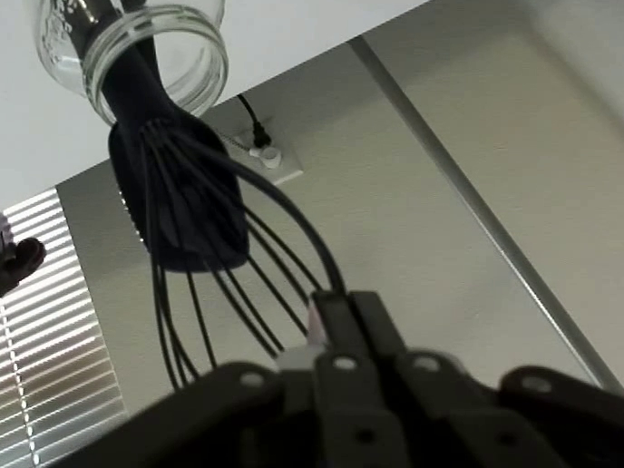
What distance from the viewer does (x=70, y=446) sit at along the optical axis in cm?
92.7

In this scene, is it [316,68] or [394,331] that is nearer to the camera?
[394,331]

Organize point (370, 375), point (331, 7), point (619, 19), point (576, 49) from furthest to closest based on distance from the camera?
point (576, 49) > point (619, 19) > point (331, 7) > point (370, 375)

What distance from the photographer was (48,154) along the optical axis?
52.4cm

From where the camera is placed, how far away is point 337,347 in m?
0.139

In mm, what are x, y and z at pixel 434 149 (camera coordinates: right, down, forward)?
(120, -84, 686)

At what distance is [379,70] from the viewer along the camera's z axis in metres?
0.751

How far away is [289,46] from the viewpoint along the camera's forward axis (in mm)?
554

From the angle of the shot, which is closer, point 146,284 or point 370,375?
point 370,375

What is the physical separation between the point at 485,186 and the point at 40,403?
2.422 ft

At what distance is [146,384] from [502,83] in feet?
2.318

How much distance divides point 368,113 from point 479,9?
0.877 ft

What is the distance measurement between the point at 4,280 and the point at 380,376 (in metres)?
1.012

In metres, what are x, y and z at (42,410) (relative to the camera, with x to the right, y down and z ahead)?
(-0.406, 0.266, 0.955)

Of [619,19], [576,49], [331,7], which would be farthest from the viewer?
[576,49]

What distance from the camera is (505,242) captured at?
62.0cm

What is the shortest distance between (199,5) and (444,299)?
0.718 m

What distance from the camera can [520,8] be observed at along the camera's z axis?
44.64 inches

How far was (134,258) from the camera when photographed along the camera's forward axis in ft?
3.276

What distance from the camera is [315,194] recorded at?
1020 mm

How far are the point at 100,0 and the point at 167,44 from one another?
3.1cm

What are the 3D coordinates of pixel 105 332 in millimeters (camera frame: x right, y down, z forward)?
(-304, 145, 948)

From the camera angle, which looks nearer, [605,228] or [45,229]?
[605,228]
